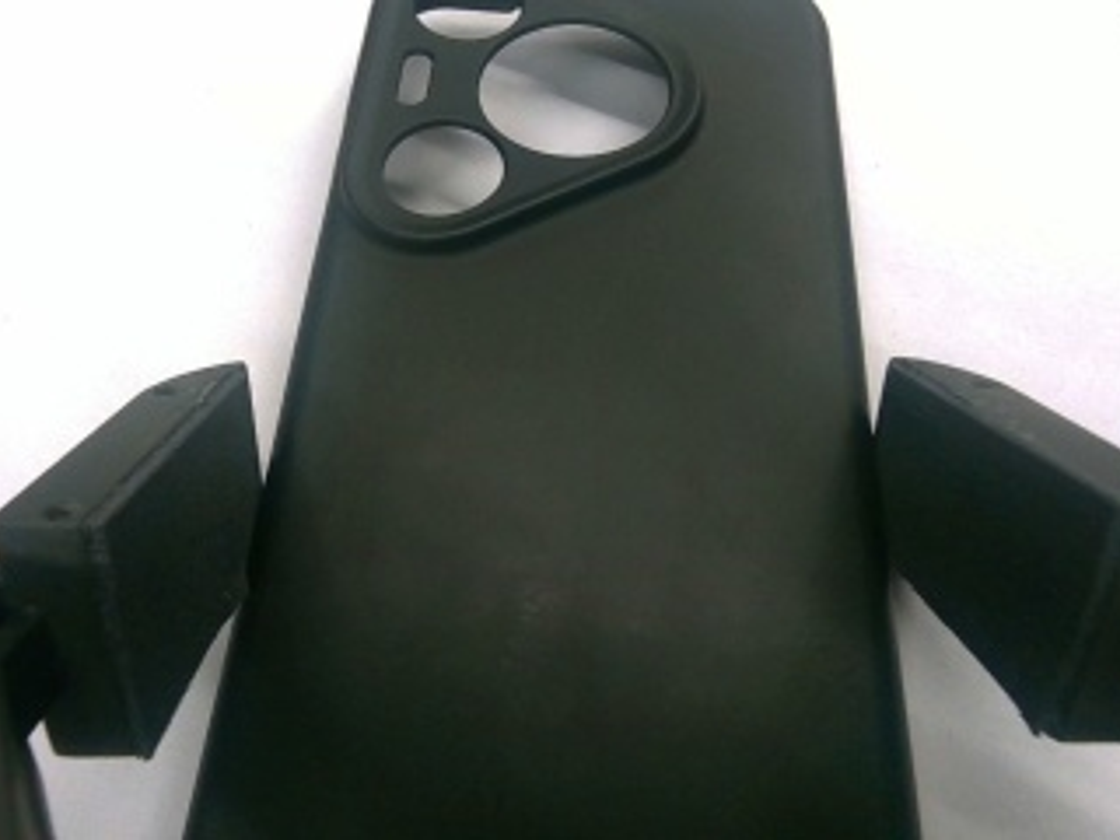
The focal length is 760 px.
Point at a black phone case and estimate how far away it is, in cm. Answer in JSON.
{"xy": [565, 635], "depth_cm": 7.8}
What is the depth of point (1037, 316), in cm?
11.1
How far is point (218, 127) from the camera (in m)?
0.137
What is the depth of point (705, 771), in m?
0.073
